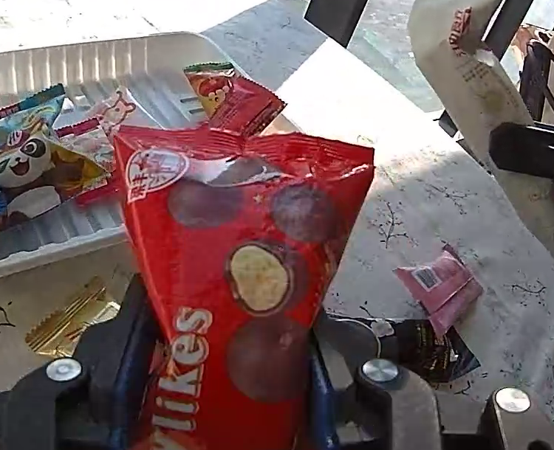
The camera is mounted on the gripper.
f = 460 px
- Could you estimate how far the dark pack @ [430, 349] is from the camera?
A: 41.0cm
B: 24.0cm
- B
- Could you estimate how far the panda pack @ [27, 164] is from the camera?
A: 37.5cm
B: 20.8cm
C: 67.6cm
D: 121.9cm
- B
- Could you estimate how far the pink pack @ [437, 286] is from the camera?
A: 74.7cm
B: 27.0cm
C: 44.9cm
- B
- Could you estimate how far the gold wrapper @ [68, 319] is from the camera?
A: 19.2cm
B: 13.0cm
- A
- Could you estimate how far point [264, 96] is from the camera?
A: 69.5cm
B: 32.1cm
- B
